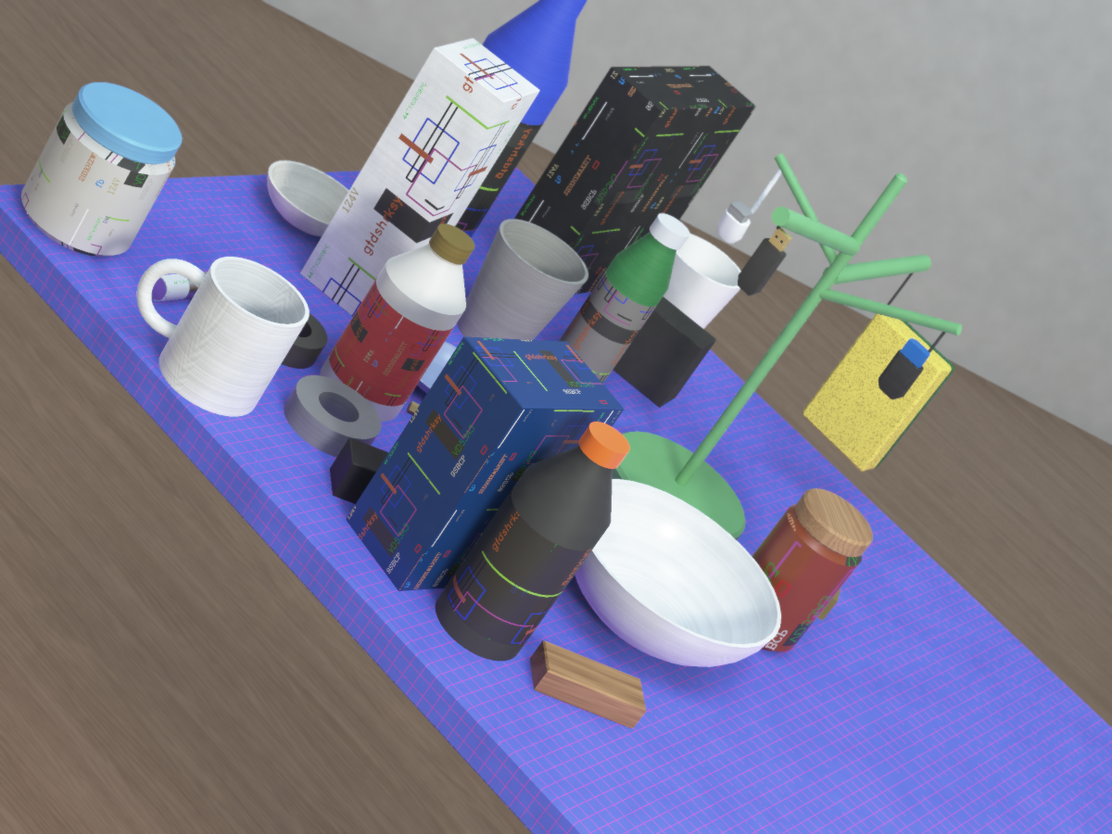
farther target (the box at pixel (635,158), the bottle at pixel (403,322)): box
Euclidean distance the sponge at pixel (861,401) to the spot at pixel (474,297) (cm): 33
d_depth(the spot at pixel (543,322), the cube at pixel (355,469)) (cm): 29
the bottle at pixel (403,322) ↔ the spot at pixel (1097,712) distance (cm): 275
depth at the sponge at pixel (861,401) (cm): 188
